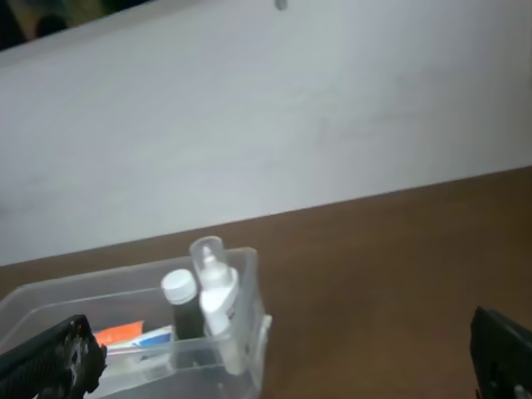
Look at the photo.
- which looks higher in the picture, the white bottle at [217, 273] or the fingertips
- the white bottle at [217, 273]
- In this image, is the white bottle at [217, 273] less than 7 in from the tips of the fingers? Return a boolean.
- false
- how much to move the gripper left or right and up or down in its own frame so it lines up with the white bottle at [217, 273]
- left: 1.9 in / down: 5.2 in
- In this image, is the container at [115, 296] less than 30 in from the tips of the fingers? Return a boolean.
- true
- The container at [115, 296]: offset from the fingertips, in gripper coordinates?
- left: 7.5 in / down: 8.7 in / forward: 11.3 in
